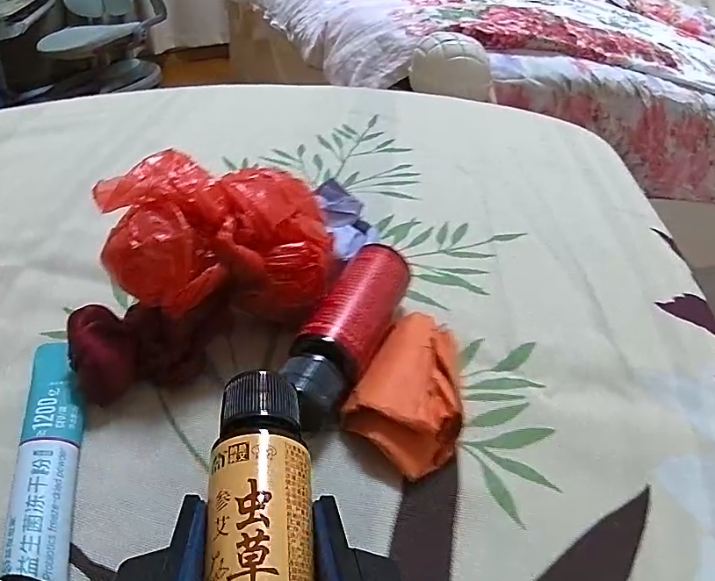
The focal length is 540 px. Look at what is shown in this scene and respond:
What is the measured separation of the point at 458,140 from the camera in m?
0.34

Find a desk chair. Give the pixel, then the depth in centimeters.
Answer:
[102,17], 208.8 centimeters

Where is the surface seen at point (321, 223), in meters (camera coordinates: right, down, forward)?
(-0.012, -0.023, 0.182)

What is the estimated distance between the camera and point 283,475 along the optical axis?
0.11 metres

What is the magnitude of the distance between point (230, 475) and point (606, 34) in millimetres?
933

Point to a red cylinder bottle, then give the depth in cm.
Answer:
(357,315), 17.0 cm

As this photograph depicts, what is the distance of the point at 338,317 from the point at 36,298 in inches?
5.13

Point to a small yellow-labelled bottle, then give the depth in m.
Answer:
(257, 561), 0.092 m

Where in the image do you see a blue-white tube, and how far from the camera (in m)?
(49,482), 0.124 m

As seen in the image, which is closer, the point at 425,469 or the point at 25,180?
the point at 425,469

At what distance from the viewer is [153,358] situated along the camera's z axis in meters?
0.16

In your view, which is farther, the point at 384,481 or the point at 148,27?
the point at 148,27

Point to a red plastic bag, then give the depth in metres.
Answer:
[216,245], 0.159 metres

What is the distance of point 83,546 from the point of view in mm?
121

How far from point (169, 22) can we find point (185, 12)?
101mm

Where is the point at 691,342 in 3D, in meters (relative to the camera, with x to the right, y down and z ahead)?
(0.155, 0.016, 0.215)

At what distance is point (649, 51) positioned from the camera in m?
0.79

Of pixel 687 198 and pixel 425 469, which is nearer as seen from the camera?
pixel 425 469

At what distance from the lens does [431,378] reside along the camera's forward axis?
157 millimetres

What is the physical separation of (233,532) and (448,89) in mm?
566

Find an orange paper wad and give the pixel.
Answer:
[405, 403]

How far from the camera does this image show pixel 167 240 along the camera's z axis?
14.7 centimetres

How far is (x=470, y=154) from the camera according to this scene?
323mm
